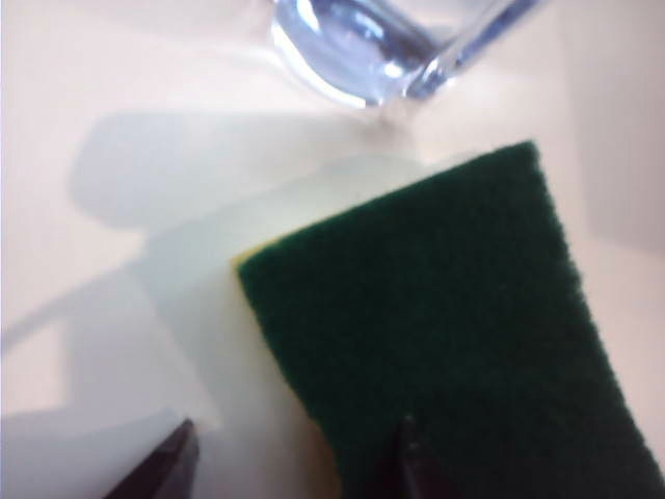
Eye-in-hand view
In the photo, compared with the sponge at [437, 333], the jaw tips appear lower.
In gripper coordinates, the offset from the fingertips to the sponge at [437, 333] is 1.2 inches to the right, 0.4 inches up and 0.8 inches forward.
